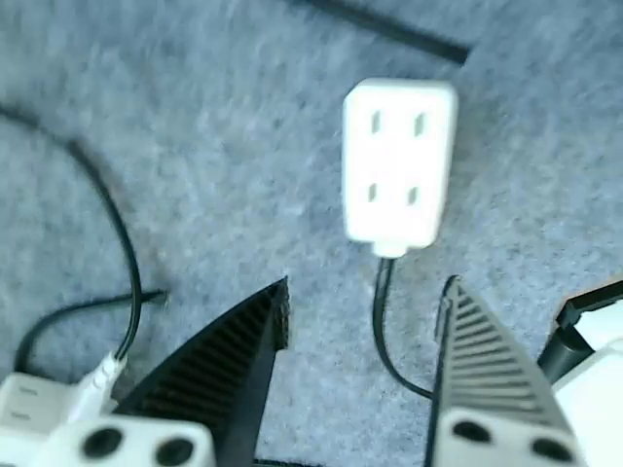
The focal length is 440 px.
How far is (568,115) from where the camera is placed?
0.148m

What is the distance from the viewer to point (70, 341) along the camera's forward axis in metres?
0.178

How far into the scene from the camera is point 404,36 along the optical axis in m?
0.128

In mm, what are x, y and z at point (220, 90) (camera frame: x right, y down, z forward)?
(-27, -43, 131)

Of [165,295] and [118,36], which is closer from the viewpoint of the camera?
[118,36]

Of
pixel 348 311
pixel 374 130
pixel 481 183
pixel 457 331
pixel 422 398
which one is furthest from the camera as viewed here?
pixel 422 398

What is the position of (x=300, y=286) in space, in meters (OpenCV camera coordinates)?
(-0.004, 0.021, 0.177)

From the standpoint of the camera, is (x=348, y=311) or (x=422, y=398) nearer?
(x=348, y=311)

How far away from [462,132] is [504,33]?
0.031m

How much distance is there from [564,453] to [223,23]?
0.124 m

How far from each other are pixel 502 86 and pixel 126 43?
0.371 feet

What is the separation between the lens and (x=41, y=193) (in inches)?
5.60

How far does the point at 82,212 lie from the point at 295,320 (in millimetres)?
91

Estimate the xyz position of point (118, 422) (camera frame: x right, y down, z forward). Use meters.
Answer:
(-0.033, 0.032, 0.075)

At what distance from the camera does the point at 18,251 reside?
0.153 m

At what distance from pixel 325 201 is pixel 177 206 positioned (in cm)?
5.1

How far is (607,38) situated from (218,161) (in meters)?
0.127

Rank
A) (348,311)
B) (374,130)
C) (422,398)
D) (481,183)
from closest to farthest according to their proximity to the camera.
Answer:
(374,130) < (481,183) < (348,311) < (422,398)

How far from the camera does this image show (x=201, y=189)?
0.485ft

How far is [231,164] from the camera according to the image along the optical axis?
144mm

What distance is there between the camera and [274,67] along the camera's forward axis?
0.424 feet

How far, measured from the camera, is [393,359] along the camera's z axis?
0.207m

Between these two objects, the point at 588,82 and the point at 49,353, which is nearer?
the point at 588,82
